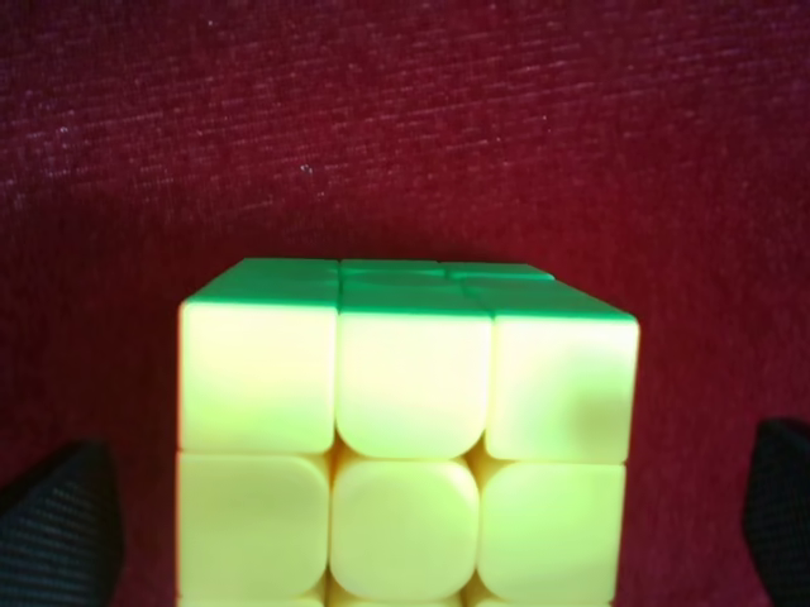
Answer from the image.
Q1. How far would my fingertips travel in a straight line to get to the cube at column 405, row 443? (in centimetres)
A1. Close to 2.1 centimetres.

